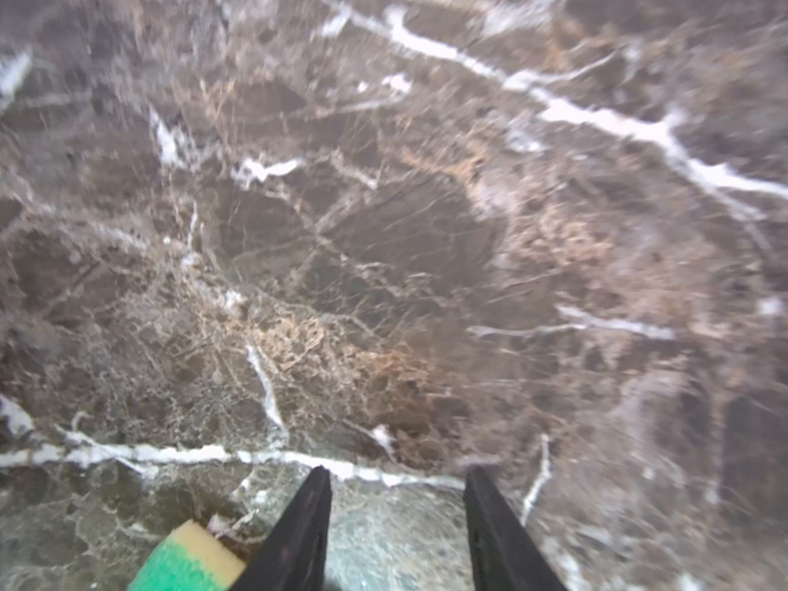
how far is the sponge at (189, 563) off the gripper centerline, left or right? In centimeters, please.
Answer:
Left: 7.3 centimetres.
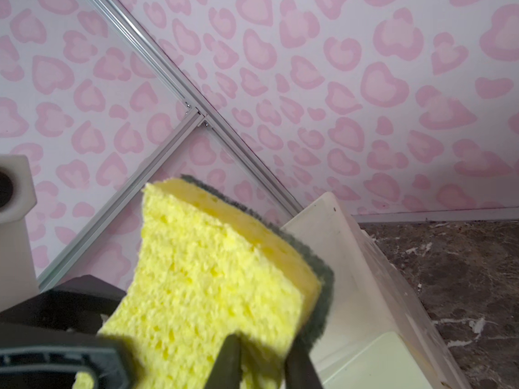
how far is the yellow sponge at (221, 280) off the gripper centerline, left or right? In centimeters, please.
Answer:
Left: 1.2 centimetres.
